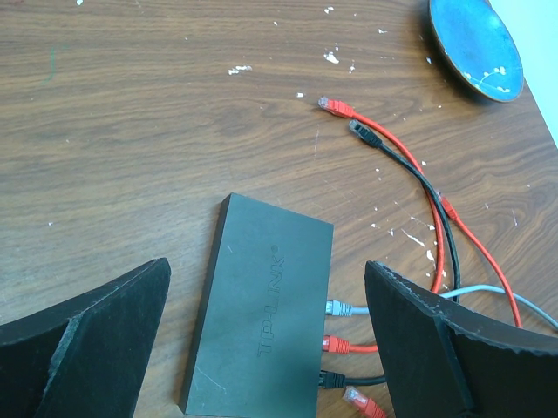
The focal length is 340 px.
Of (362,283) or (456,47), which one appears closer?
(362,283)

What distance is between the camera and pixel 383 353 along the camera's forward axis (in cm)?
12.2

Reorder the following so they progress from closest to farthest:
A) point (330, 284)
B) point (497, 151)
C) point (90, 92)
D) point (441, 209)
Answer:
point (90, 92)
point (330, 284)
point (441, 209)
point (497, 151)

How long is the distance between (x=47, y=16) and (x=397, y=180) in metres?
0.36

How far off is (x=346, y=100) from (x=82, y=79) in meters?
0.27

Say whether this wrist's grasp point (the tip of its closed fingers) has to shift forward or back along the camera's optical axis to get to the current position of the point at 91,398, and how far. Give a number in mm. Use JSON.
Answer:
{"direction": "back", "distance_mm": 60}

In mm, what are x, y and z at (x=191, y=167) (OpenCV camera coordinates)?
(-79, -37, 288)

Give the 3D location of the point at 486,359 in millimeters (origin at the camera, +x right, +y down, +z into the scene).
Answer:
(37, 27, 62)

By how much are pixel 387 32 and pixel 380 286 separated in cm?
45.2

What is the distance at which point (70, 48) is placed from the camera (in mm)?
269

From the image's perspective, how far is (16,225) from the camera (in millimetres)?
222

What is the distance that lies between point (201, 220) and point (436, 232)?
10.92 inches

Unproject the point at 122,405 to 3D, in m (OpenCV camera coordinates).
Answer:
(-0.051, 0.061, 0.105)

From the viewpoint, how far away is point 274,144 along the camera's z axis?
33.1cm

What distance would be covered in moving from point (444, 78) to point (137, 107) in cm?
43.5

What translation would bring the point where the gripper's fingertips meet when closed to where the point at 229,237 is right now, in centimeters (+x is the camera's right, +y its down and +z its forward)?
(-3.4, -0.5, 11.2)

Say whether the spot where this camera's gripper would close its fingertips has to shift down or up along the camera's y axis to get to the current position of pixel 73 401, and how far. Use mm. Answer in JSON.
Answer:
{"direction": "down", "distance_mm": 21}

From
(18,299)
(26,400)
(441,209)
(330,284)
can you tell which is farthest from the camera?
(441,209)

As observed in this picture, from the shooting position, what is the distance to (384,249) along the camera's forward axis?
36.0 cm

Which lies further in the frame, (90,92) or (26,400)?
(90,92)

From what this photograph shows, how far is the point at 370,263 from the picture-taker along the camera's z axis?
14.3cm

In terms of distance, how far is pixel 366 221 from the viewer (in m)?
0.36

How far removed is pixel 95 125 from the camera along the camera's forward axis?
0.26 meters

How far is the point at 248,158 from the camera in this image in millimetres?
315

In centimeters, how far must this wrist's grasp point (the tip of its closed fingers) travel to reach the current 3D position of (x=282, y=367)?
13.9

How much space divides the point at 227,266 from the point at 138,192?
0.300 ft

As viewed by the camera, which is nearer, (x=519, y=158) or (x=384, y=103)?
(x=384, y=103)
